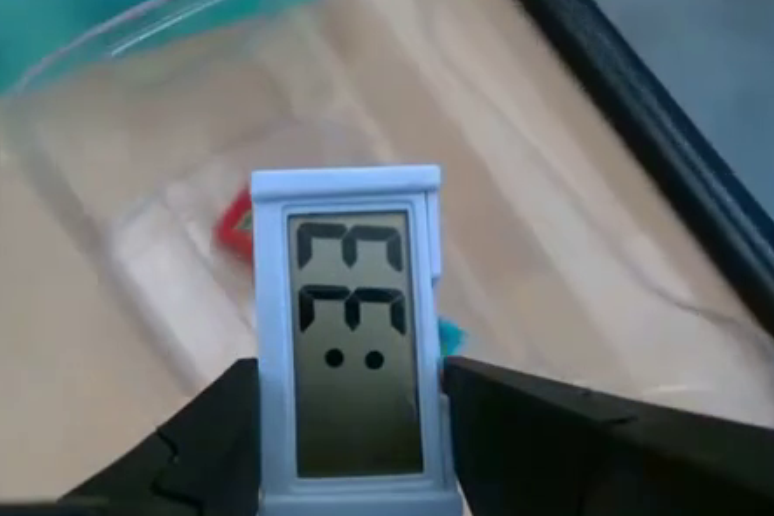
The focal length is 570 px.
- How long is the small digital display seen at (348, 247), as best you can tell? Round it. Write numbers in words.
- Five centimetres
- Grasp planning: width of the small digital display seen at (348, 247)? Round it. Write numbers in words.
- Two centimetres
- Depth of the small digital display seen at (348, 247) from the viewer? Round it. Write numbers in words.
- Ten centimetres
